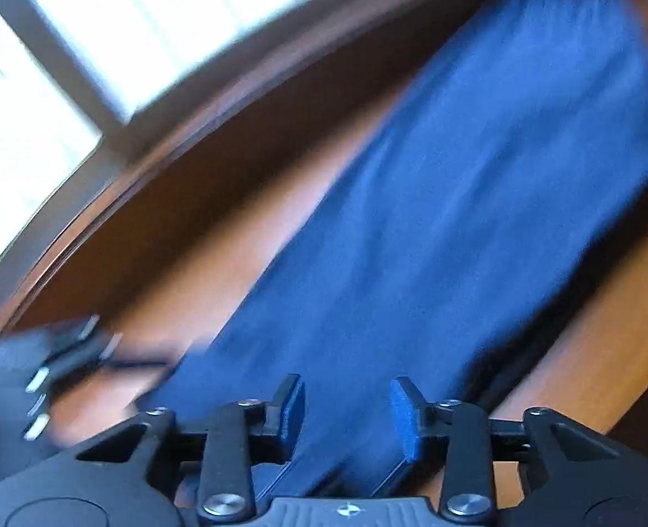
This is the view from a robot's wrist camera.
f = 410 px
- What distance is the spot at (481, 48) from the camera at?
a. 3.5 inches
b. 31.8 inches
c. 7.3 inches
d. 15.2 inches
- d
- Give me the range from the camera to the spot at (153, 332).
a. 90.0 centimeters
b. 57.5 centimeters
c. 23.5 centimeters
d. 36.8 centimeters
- d
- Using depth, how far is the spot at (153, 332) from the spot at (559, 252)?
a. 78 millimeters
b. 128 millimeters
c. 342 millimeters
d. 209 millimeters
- c
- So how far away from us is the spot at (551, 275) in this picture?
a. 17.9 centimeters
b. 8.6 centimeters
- a
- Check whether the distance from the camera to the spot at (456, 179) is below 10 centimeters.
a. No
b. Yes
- a
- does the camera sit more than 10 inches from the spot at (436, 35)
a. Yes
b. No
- a
